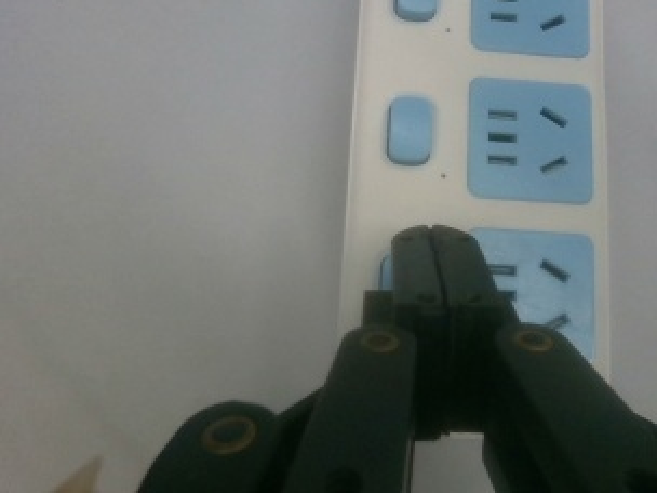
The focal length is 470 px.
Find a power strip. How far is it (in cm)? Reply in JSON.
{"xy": [478, 130], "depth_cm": 12.7}
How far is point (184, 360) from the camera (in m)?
0.141
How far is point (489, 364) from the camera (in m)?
0.075
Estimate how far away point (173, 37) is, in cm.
15.6
